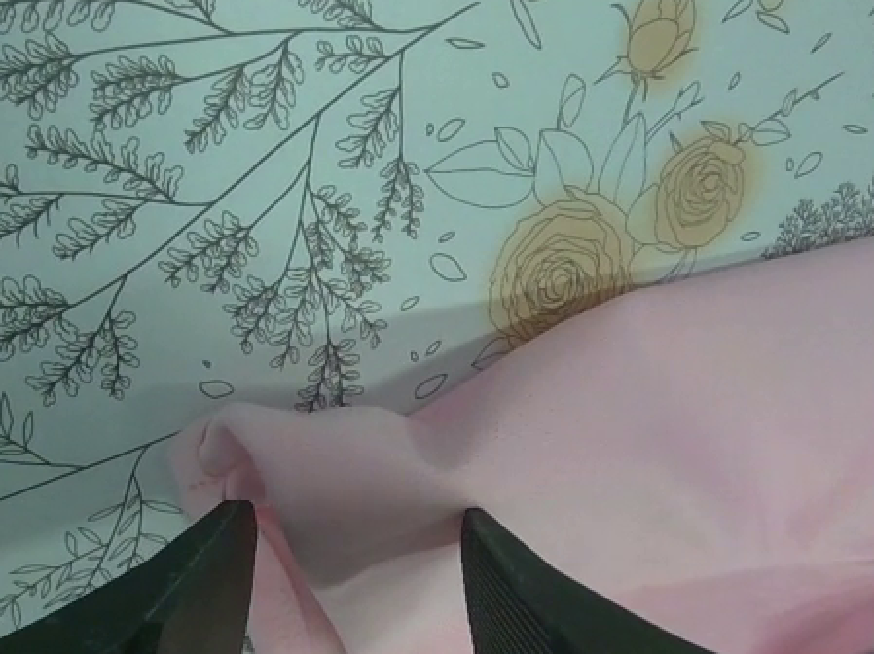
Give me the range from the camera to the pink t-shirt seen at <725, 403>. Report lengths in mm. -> 195 millimetres
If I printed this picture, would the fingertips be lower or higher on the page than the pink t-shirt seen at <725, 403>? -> lower
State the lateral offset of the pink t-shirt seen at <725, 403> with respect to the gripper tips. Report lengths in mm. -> right by 95 millimetres
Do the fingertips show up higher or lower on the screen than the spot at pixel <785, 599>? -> higher
